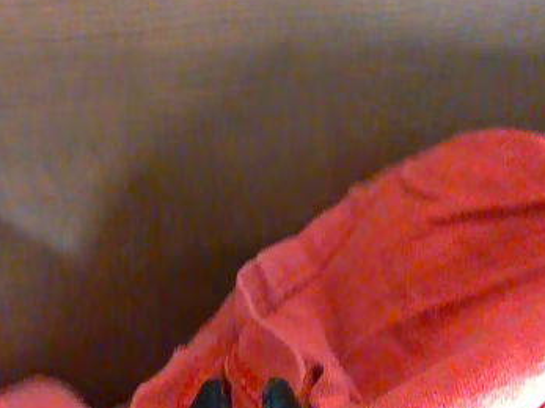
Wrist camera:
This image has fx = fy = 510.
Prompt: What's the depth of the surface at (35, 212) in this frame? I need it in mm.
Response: Somewhere near 185 mm.

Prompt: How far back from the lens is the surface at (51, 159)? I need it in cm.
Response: 18.3 cm.

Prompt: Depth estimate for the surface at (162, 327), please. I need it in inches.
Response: Somewhere near 8.2 in.

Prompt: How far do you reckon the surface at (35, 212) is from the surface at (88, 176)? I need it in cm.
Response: Just about 2.4 cm.

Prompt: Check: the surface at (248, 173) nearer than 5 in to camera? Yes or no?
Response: No

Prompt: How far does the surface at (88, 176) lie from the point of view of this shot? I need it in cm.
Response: I'd estimate 18.8 cm.

